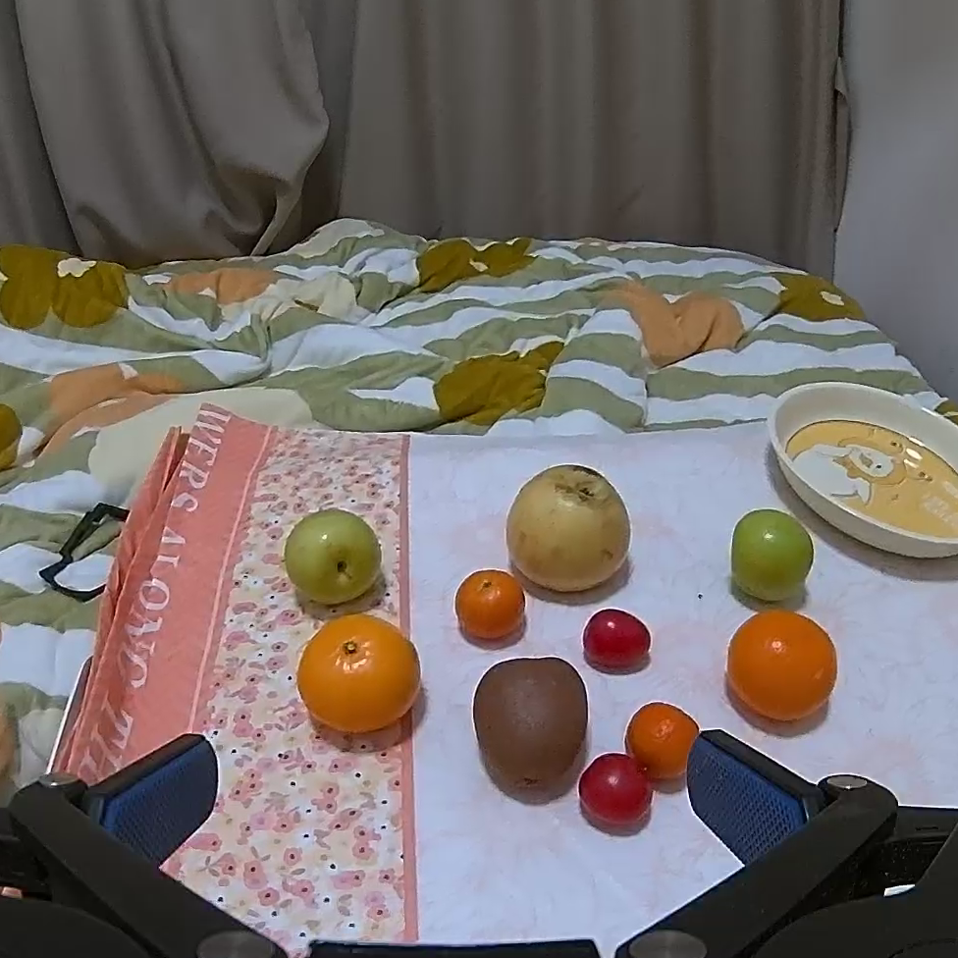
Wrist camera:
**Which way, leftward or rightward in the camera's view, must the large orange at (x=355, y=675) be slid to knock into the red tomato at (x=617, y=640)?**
rightward

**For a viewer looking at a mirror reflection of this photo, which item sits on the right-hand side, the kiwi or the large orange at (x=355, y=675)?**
the large orange

